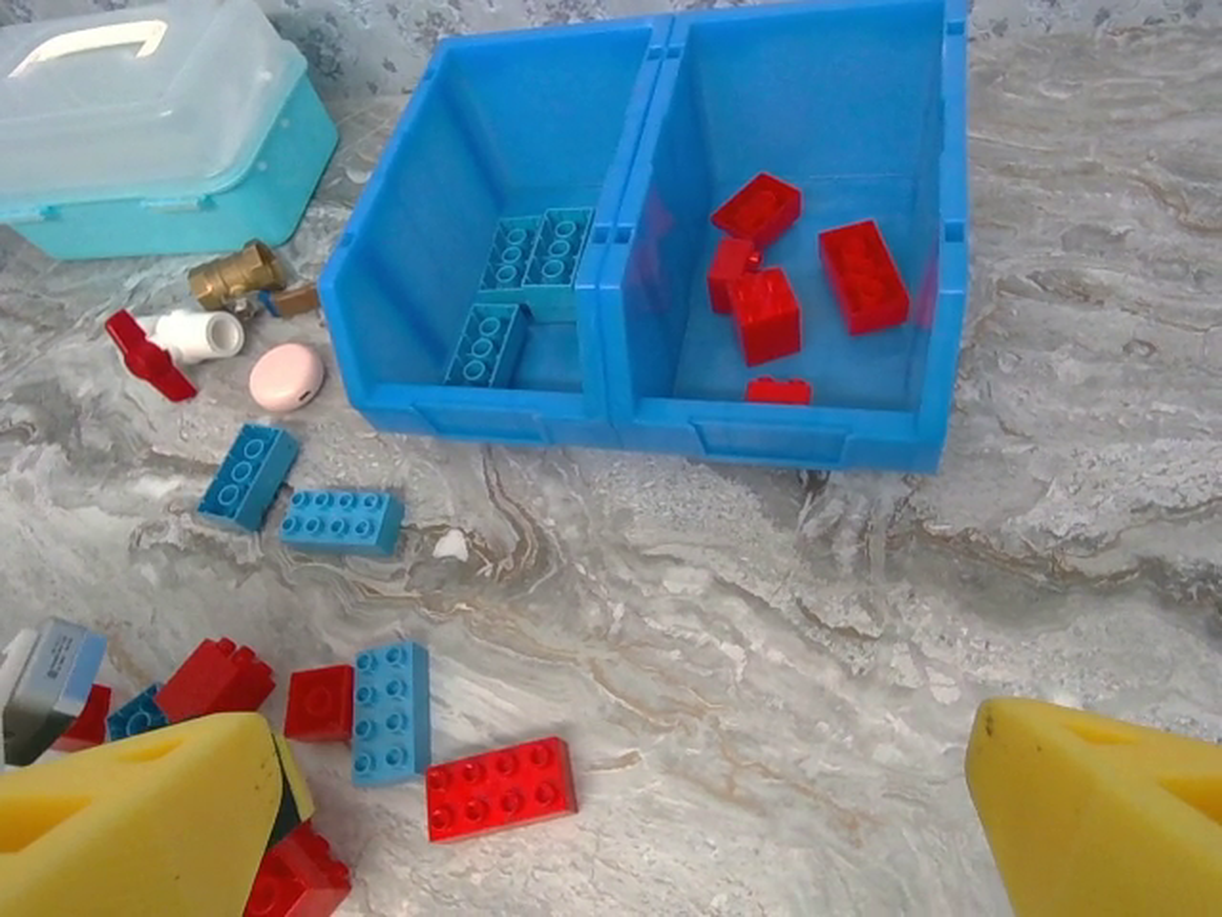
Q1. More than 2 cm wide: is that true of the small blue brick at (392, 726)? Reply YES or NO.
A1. YES

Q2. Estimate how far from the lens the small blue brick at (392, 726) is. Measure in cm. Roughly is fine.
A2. 35 cm

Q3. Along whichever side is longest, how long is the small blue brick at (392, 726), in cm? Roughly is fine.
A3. 6 cm

